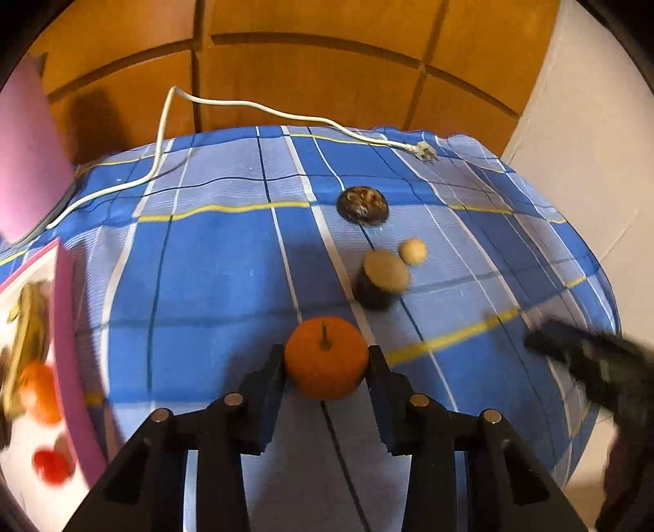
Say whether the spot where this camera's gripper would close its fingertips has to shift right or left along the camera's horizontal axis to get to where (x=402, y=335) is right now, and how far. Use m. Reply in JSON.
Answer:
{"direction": "right", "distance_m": 0.053}

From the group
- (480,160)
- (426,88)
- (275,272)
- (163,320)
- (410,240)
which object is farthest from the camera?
(480,160)

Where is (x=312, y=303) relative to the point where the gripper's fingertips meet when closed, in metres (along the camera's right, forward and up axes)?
(-0.008, 0.035, 0.022)

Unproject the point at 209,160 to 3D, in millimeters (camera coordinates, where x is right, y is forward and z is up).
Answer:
(-137, 248, 147)

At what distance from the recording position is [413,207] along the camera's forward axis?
257 mm

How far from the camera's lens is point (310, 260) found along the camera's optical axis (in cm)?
18.7

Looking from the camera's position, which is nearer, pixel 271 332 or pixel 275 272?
pixel 271 332

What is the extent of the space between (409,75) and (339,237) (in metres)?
0.387

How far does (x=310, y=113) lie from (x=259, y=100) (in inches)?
3.57

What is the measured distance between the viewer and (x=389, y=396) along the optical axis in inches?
3.01

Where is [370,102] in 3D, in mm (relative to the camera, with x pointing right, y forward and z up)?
(82, 358, 325)

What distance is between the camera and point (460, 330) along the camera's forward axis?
0.171m

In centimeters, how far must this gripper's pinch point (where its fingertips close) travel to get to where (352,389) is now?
3.3

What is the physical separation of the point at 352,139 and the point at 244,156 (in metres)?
0.174

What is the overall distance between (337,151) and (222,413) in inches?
12.84

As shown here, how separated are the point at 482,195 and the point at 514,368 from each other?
291 mm

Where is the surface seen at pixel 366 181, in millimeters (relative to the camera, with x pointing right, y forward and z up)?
(48, 269, 119)

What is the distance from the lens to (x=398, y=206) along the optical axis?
253mm

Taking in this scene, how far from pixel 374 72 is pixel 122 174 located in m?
0.416

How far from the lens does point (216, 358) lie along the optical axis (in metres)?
0.129

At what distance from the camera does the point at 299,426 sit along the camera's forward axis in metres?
0.116

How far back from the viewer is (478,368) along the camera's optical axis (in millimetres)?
152

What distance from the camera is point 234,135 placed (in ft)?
0.951

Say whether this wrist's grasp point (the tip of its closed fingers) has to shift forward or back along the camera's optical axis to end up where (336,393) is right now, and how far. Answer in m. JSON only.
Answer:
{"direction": "back", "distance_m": 0.031}

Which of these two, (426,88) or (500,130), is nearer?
(426,88)

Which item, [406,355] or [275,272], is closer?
[406,355]

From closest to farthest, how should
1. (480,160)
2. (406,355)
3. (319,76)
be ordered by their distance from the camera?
1. (406,355)
2. (319,76)
3. (480,160)
